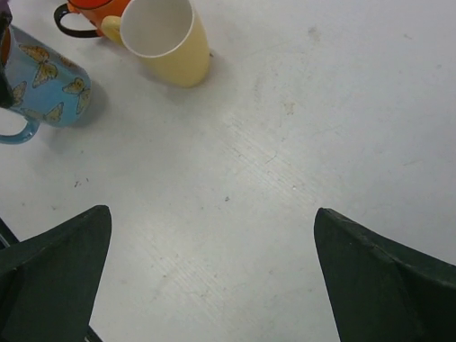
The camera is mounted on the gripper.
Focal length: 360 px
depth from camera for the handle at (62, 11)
Approximately 16.5 inches.
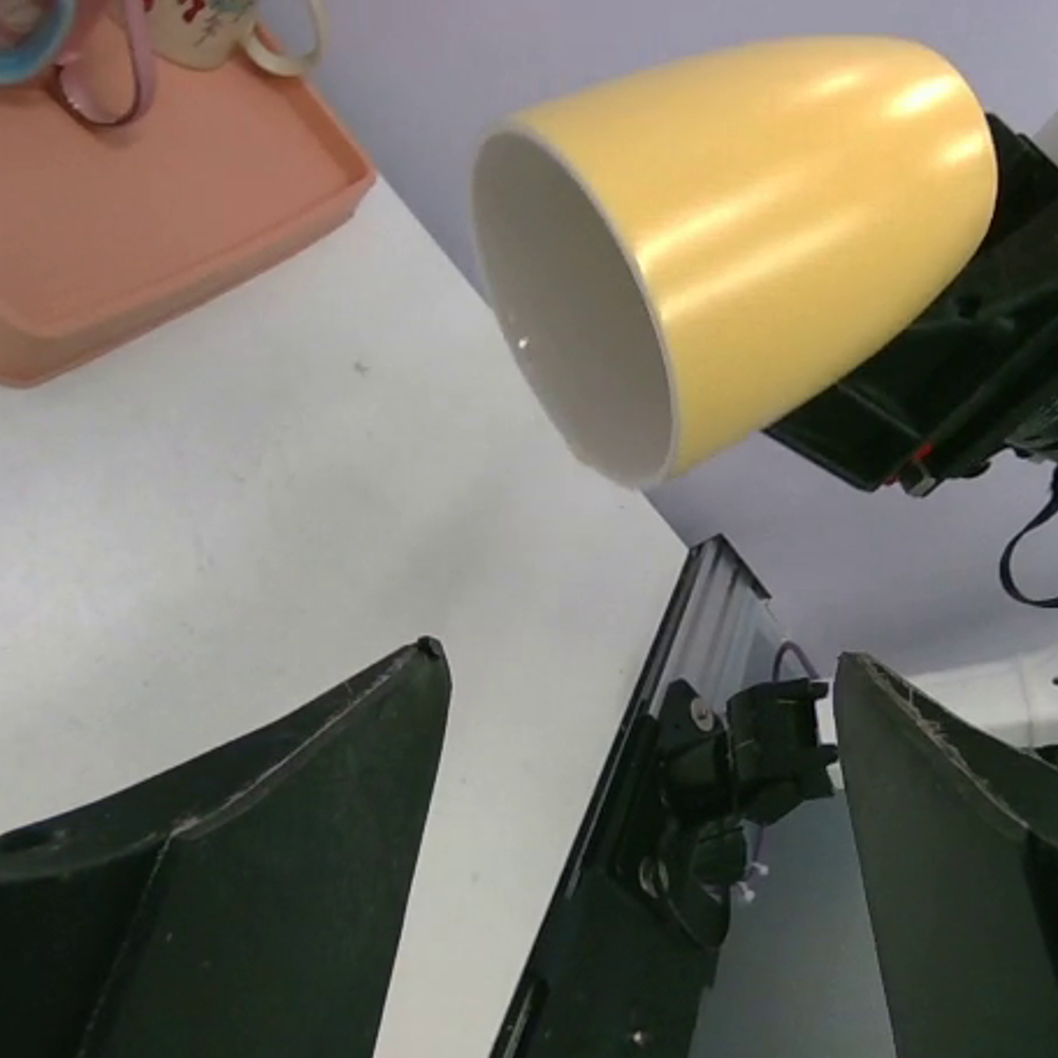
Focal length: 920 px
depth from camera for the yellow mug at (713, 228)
Approximately 6.4 inches.
